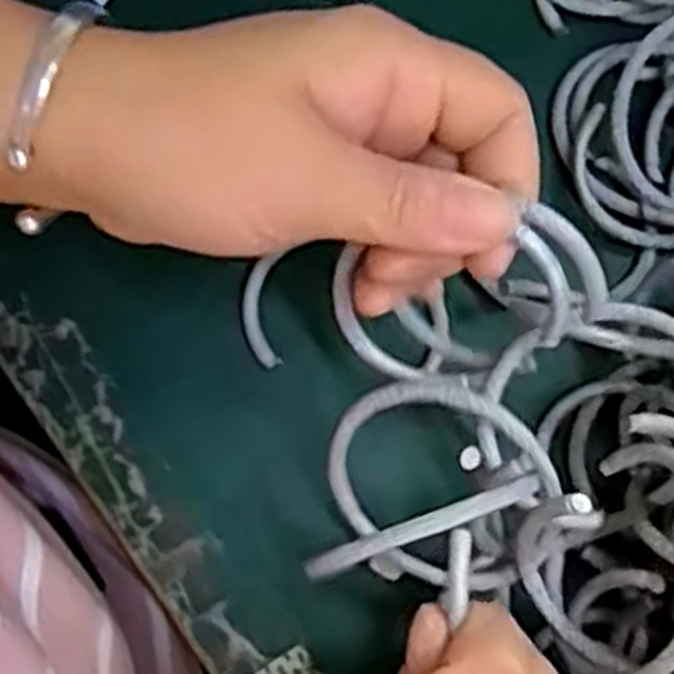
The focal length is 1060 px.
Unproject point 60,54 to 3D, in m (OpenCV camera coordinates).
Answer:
(-0.062, -0.064, 0.236)

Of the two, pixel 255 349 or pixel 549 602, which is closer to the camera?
pixel 549 602

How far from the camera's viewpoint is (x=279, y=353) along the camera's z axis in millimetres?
338

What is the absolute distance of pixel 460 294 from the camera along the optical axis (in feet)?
1.126

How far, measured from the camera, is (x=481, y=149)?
24.9 cm

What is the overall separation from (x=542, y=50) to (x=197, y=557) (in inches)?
7.83

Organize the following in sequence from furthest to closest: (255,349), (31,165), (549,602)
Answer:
(255,349) > (549,602) > (31,165)

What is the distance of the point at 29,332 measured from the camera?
0.335 meters

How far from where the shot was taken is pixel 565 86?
348 mm

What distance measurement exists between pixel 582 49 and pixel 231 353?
153 millimetres

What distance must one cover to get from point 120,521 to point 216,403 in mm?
47

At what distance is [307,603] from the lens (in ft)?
1.089

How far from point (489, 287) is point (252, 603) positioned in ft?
0.408

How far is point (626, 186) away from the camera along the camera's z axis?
0.342 m

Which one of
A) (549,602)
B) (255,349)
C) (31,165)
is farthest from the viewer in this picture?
(255,349)

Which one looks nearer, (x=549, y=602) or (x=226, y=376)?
(x=549, y=602)

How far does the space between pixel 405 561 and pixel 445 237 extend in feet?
0.335

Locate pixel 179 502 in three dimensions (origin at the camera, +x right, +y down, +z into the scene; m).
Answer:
(-0.049, 0.051, 0.332)

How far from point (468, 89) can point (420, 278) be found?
0.152 ft

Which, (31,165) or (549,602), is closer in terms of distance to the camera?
(31,165)

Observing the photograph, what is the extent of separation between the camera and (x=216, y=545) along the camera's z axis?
0.331m

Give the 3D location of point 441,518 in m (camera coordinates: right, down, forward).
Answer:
(0.025, 0.044, 0.258)

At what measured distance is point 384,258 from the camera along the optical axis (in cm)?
25.1
